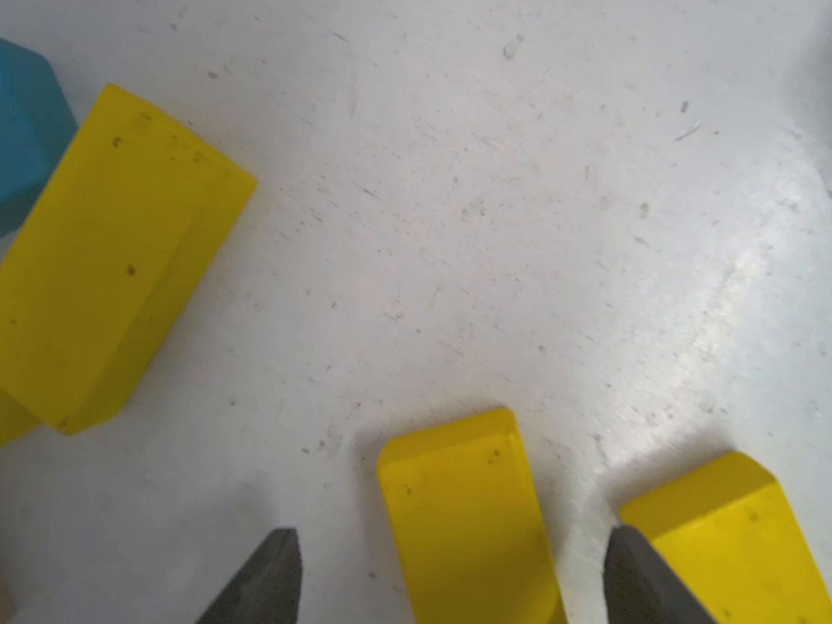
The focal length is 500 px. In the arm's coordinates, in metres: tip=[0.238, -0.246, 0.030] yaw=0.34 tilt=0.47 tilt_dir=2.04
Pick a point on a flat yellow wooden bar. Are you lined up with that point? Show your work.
Flat yellow wooden bar: pixel (478, 568)
Spot straight below the gripper: (425, 534)
Error right in the image ≈ 0.011 m
Error up in the image ≈ -0.006 m
Image right, in the arm's axes = (cos(yaw), sin(yaw)) = (cos(0.34), sin(0.34)) = (0.943, 0.333)
Image up, in the arm's axes = (-sin(yaw), cos(yaw)) = (-0.333, 0.943)
Move = error right × image right + error up × image up = 0.011 × (0.943, 0.333) + (-0.006) × (-0.333, 0.943) = (0.012, -0.002) m
Goal = tip + move = (0.238, -0.246) + (0.012, -0.002) = (0.250, -0.248) m
Length of the move = √(0.012² + (-0.002)²) = 0.012 m
Lined up (within 0.02 m)? 0.012 < 0.02, so yes
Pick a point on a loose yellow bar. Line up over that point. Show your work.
Loose yellow bar: pixel (449, 474)
Spot straight below the gripper: (425, 534)
Error right in the image ≈ 0.005 m
Error up in the image ≈ 0.010 m
Image right, in the arm's axes = (cos(yaw), sin(yaw)) = (cos(0.34), sin(0.34)) = (0.943, 0.333)
Image up, in the arm's axes = (-sin(yaw), cos(yaw)) = (-0.333, 0.943)
Move = error right × image right + error up × image up = 0.005 × (0.943, 0.333) + 0.010 × (-0.333, 0.943) = (0.001, 0.011) m
Goal = tip + move = (0.238, -0.246) + (0.001, 0.011) = (0.239, -0.235) m
Length of the move = √(0.001² + 0.011²) = 0.011 m
Already lined up (within 0.02 m)? 0.011 < 0.02, so yes
